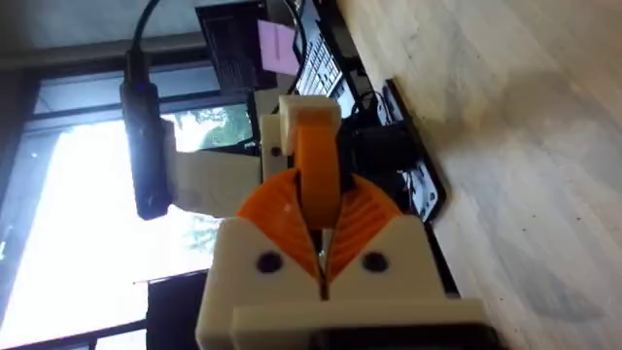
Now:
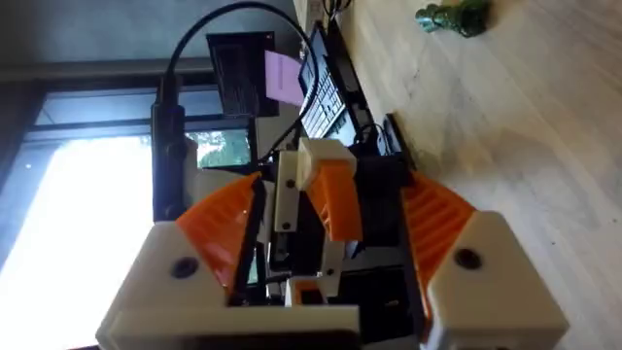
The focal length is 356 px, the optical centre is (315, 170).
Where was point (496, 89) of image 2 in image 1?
[507, 44]
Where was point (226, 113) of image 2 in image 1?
[224, 88]
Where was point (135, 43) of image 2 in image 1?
[125, 22]
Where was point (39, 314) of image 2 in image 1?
[60, 298]
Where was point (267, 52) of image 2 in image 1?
[260, 22]
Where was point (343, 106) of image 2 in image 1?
[340, 74]
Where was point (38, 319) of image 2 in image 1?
[60, 303]
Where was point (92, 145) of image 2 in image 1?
[93, 130]
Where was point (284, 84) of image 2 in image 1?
[280, 54]
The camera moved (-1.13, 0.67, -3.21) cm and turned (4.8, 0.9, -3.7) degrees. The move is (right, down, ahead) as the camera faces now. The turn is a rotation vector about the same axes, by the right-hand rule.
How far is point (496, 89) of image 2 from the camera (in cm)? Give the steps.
In image 1: (507, 44)
Lens distortion: small
With the camera's turn undone = (507, 44) rotated by (-4.8, -0.9, 3.7) degrees = (502, 89)
Parallax in x = 502 - 496 = 6 px, too small to triangulate
Depth by eye ≈ 30.6 cm
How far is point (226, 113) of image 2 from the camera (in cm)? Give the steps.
In image 1: (224, 88)
Lens distortion: small
With the camera's turn undone = (224, 88) rotated by (-4.8, -0.9, 3.7) degrees = (224, 113)
Parallax in x = 224 - 226 = -2 px, too small to triangulate
Depth by eye ≈ 232.0 cm
